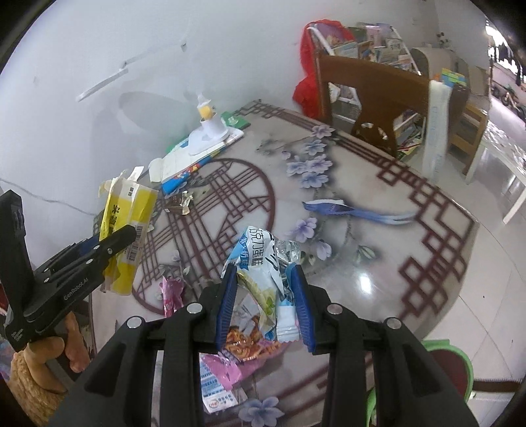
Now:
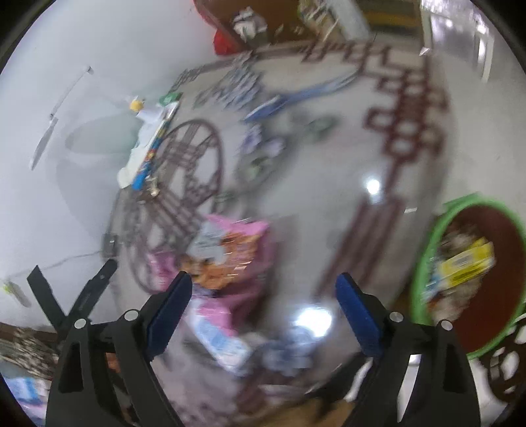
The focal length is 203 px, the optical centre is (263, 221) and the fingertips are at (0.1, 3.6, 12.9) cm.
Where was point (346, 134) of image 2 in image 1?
[384, 271]
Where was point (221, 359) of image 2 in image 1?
[206, 400]
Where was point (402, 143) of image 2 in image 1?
[417, 297]
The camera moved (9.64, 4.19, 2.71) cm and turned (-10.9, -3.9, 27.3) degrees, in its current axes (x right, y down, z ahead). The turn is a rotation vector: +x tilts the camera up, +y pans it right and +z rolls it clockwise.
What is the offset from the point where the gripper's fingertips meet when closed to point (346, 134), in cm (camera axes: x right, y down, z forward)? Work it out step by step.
Match in image 1: (384, 271)
Lens distortion: too large to triangulate
Depth: about 21.6 cm
Right of the camera: about 10.1 cm
Down from the camera: about -10.7 cm
Offset = (right, down, depth) - fingertips = (10.1, -10.7, 21.6) - (0.1, 3.6, 12.9) = (10.0, -14.3, 8.7) cm
Is that point where the fingertips would close? no
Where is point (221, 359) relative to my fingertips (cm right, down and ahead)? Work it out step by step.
Match in image 1: (206, 400)
Lens distortion: too large to triangulate
Depth: about 20.1 cm
Right of the camera: about -5.1 cm
Down from the camera: about 16.8 cm
Offset = (right, down, depth) - fingertips = (-5.1, 16.8, 20.1) - (0.1, 3.6, 12.9) = (-5.2, 13.2, 7.2) cm
Is that point where the fingertips would close? no
